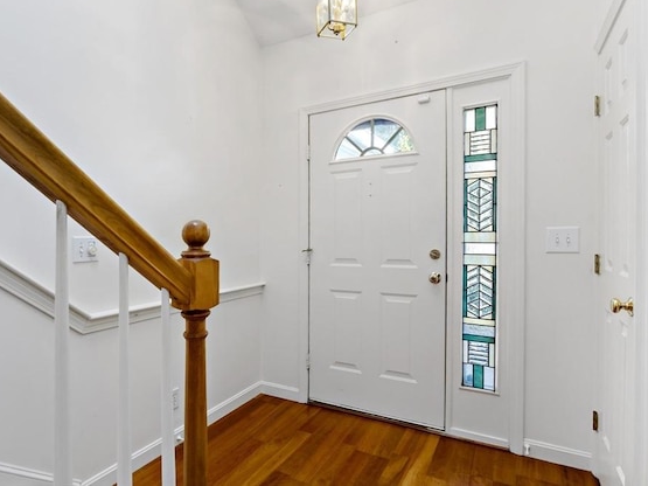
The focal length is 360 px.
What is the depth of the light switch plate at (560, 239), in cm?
188.8
